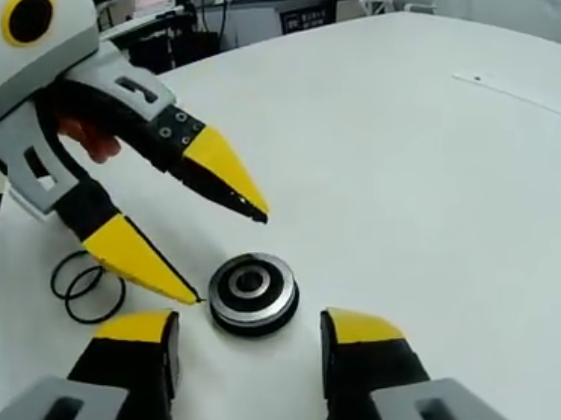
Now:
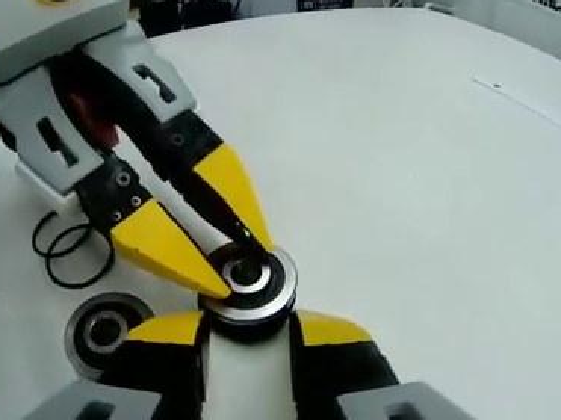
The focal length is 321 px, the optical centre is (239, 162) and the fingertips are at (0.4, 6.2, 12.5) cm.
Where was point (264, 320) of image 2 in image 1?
[266, 322]
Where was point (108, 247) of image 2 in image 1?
[117, 281]
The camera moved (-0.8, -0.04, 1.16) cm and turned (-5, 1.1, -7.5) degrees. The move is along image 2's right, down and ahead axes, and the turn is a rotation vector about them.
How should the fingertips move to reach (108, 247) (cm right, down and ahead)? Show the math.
In image 1: (117, 281)
Lens distortion: too large to triangulate
Estimated depth ≈ 16.5 cm
Right of the camera ≈ -7.4 cm
Down from the camera ≈ 4.7 cm
From the fingertips = (right, down, depth) − fingertips = (-7.4, 4.7, 16.5) − (0.4, 6.2, 12.5) = (-7.8, -1.5, 4.0) cm
Would closing now pinch that exact spot? no
